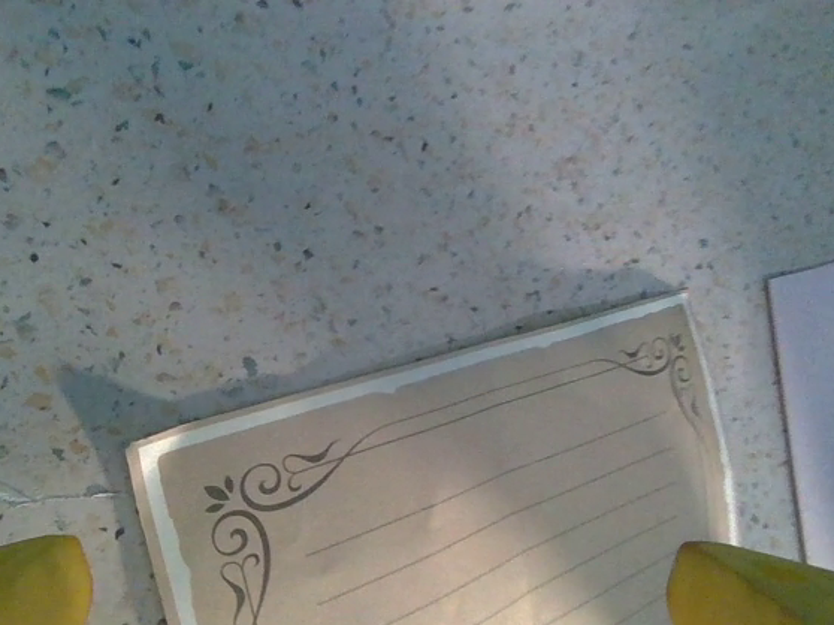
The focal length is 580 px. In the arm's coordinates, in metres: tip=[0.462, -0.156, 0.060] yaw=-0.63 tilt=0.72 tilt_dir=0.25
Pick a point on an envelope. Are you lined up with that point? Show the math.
Envelope: pixel (810, 419)
Spot straight below the gripper: (280, 518)
Error right in the picture ≈ 0.225 m
Error up in the picture ≈ 0.018 m
Picture right, in the arm's axes = (cos(yaw), sin(yaw)) = (cos(-0.63), sin(-0.63)) = (0.808, -0.589)
Picture up, in the arm's axes = (-sin(yaw), cos(yaw)) = (0.589, 0.808)
Move = error right · picture right + error up · picture up = 0.225 · (0.808, -0.589) + 0.018 · (0.589, 0.808) = (0.192, -0.118) m
Target = tip + move = (0.462, -0.156) + (0.192, -0.118) = (0.654, -0.274) m
Length of the move = √(0.192² + (-0.118)²) = 0.225 m
Lined up (within 0.02 m)? 0.225 ≥ 0.02, so no
